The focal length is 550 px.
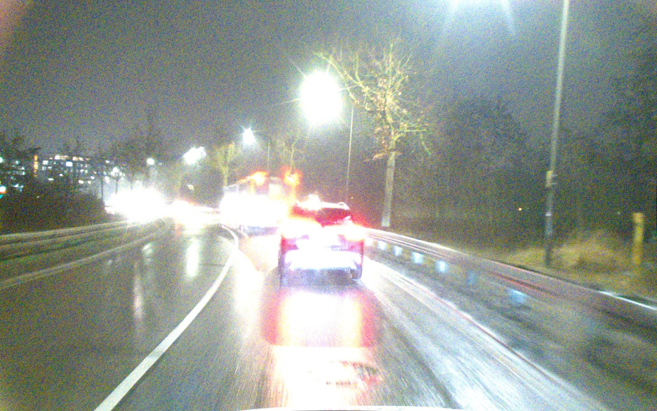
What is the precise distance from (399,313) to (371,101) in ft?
44.2

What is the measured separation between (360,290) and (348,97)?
35.6 feet

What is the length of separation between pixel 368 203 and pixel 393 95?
9427mm

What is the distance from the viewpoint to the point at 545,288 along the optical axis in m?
6.61

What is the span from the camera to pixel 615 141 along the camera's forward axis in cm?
2640

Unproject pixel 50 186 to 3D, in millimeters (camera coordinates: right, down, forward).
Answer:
(-18089, -950, 35284)

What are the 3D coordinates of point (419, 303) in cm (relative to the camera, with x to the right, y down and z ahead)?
(135, 153, 873)

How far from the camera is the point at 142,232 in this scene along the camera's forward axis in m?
25.8

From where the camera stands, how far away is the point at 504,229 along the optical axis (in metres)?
25.2

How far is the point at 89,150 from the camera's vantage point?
164 ft

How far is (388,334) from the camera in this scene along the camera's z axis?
664cm

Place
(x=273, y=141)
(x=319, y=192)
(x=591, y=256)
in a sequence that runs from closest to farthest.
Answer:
(x=319, y=192), (x=591, y=256), (x=273, y=141)

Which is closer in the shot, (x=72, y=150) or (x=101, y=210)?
(x=101, y=210)

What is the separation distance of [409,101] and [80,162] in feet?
135

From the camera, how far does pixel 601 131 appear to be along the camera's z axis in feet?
87.6

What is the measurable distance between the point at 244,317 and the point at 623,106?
2439 centimetres

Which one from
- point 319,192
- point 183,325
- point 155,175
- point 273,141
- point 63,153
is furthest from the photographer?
point 63,153

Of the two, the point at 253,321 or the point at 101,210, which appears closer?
the point at 253,321

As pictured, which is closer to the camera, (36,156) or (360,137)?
(360,137)

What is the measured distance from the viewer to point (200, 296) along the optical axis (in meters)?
9.28

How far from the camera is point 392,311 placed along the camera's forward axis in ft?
26.2

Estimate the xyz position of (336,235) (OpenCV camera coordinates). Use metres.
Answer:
(0.06, 0.61, 10.53)

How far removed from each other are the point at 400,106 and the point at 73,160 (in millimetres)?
40640
